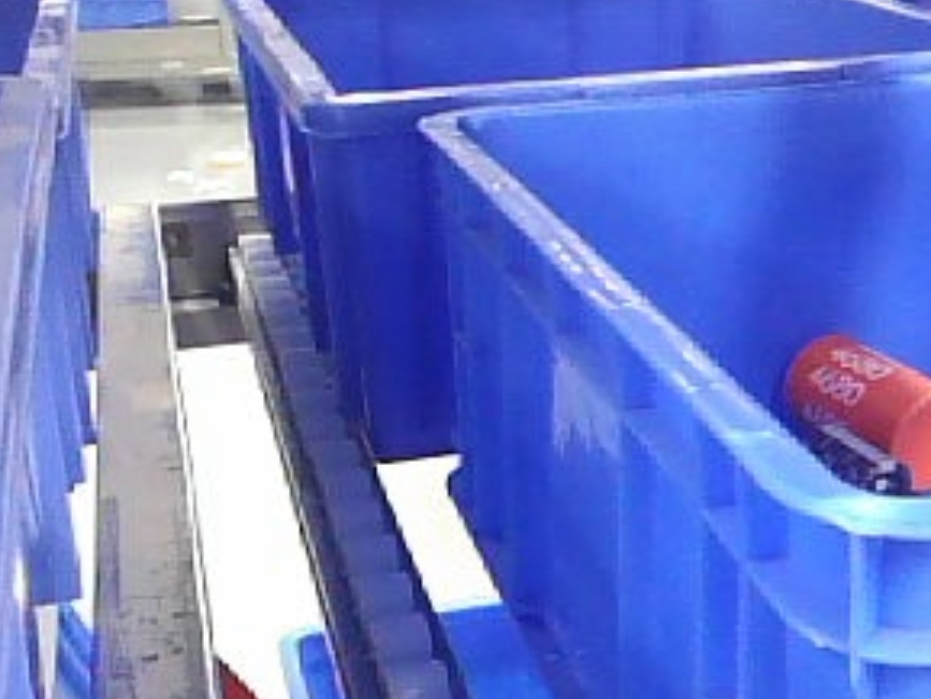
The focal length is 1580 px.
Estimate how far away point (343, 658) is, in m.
0.577
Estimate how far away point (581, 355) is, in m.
0.449
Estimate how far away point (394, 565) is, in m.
0.626
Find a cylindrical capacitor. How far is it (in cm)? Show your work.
Pixel: (848, 384)
Opposite edges: (865, 439), (907, 366)
Size in pixels = sqrt((907 - 865)^2 + (439 - 366)^2) = 84 px
Real size ≈ 3.5 cm
Distance from the camera = focal length * real size / size in pixels = 1580 * 3.5 / 84 = 65.8 cm
